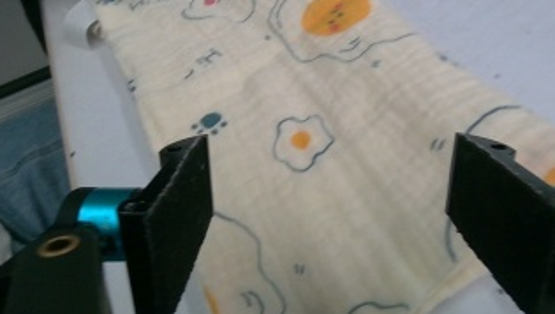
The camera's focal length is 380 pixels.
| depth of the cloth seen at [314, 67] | 0.189 metres |
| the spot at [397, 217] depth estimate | 0.144 metres |
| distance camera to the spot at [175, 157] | 0.089 metres |
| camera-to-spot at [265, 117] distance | 0.188 metres |
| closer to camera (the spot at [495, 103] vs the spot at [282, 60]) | the spot at [495, 103] |
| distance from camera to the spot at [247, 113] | 0.192 metres |
